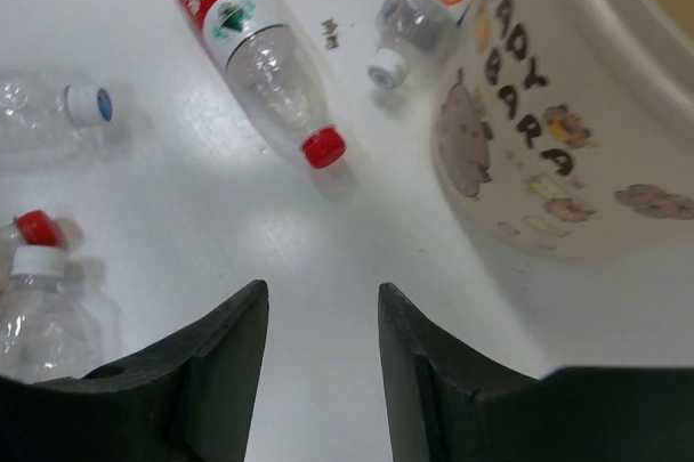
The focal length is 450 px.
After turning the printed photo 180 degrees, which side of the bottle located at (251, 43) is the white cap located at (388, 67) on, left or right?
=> Left.
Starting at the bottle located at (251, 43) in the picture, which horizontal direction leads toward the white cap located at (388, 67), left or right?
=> Right.
